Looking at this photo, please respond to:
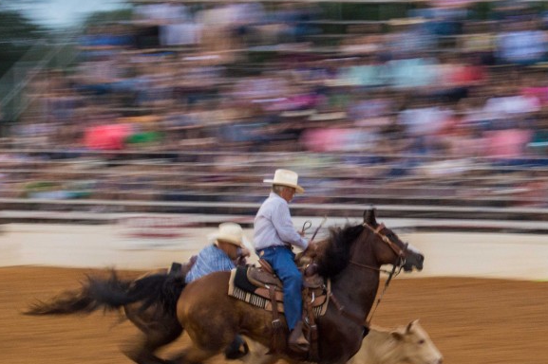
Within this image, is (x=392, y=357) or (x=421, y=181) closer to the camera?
(x=392, y=357)

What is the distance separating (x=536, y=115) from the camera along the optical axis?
31169 millimetres

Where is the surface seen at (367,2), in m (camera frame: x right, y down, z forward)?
(1.43, -2.76, 35.90)

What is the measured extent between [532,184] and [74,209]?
20.8ft

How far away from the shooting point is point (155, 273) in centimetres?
1699

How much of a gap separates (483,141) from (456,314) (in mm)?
6600

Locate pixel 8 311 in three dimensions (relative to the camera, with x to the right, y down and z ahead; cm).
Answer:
(-283, 138, 2490)

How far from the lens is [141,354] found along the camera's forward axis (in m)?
16.4

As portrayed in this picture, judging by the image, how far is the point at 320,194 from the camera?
101 feet

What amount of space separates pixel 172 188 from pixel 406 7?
6.11m

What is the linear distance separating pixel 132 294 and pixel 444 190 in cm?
1417

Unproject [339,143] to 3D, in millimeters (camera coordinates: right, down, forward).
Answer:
(898, -528, 32033)

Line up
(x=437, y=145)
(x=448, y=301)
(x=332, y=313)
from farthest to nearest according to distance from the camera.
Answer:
(x=437, y=145), (x=448, y=301), (x=332, y=313)

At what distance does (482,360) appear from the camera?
67.1 feet

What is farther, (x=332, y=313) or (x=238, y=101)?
(x=238, y=101)

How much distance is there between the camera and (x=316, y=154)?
31.9 m

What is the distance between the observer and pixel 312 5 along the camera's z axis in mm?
36114

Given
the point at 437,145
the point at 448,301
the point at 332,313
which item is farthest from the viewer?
the point at 437,145

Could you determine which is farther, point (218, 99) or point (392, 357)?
point (218, 99)

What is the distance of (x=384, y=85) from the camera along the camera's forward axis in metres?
32.9

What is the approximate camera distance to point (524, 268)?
29080 millimetres

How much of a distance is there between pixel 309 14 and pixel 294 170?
5337 millimetres

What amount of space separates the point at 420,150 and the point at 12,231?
5.60 meters
